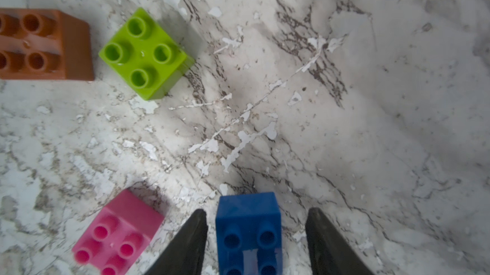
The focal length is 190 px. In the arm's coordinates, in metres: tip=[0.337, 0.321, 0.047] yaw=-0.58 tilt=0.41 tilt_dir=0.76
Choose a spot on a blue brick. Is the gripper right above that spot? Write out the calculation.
Blue brick: at (248, 226)
Spot straight below the gripper: (253, 221)
Offset right in the picture ~ -0.002 m
Offset up in the picture ~ 0.002 m
Picture right, in the arm's axes = (cos(yaw), sin(yaw)) = (cos(-0.58), sin(-0.58)) = (0.836, -0.548)
Picture up, in the arm's axes = (-sin(yaw), cos(yaw)) = (0.548, 0.836)
Move = offset right * picture right + offset up * picture up = -0.002 * (0.836, -0.548) + 0.002 * (0.548, 0.836) = (-0.001, 0.003) m
Goal = tip + move = (0.337, 0.321) + (-0.001, 0.003) = (0.336, 0.324) m
Distance to move = sqrt((-0.001)**2 + 0.003**2) = 0.003 m
Lined up (within 0.02 m)? 0.003 < 0.02, so yes
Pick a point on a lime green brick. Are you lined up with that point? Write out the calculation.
Lime green brick: at (143, 53)
Spot straight below the gripper: (253, 221)
Offset right in the picture ~ -0.056 m
Offset up in the picture ~ 0.079 m
Picture right, in the arm's axes = (cos(yaw), sin(yaw)) = (cos(-0.58), sin(-0.58)) = (0.836, -0.548)
Picture up, in the arm's axes = (-sin(yaw), cos(yaw)) = (0.548, 0.836)
Move = offset right * picture right + offset up * picture up = -0.056 * (0.836, -0.548) + 0.079 * (0.548, 0.836) = (-0.004, 0.097) m
Goal = tip + move = (0.337, 0.321) + (-0.004, 0.097) = (0.333, 0.418) m
Distance to move = sqrt((-0.004)**2 + 0.097**2) = 0.097 m
Lined up (within 0.02 m)? 0.097 >= 0.02, so no
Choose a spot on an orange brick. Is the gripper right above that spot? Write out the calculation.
Orange brick: at (36, 44)
Spot straight below the gripper: (253, 221)
Offset right in the picture ~ -0.107 m
Offset up in the picture ~ 0.083 m
Picture right, in the arm's axes = (cos(yaw), sin(yaw)) = (cos(-0.58), sin(-0.58)) = (0.836, -0.548)
Picture up, in the arm's axes = (-sin(yaw), cos(yaw)) = (0.548, 0.836)
Move = offset right * picture right + offset up * picture up = -0.107 * (0.836, -0.548) + 0.083 * (0.548, 0.836) = (-0.044, 0.128) m
Goal = tip + move = (0.337, 0.321) + (-0.044, 0.128) = (0.293, 0.449) m
Distance to move = sqrt((-0.044)**2 + 0.128**2) = 0.135 m
Lined up (within 0.02 m)? 0.135 >= 0.02, so no
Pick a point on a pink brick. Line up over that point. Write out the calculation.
Pink brick: at (117, 234)
Spot straight below the gripper: (253, 221)
Offset right in the picture ~ -0.075 m
Offset up in the picture ~ -0.013 m
Picture right, in the arm's axes = (cos(yaw), sin(yaw)) = (cos(-0.58), sin(-0.58)) = (0.836, -0.548)
Picture up, in the arm's axes = (-sin(yaw), cos(yaw)) = (0.548, 0.836)
Move = offset right * picture right + offset up * picture up = -0.075 * (0.836, -0.548) + (-0.013) * (0.548, 0.836) = (-0.070, 0.030) m
Goal = tip + move = (0.337, 0.321) + (-0.070, 0.030) = (0.267, 0.351) m
Distance to move = sqrt((-0.070)**2 + 0.030**2) = 0.076 m
Lined up to begin with (within 0.02 m)? 0.076 >= 0.02, so no
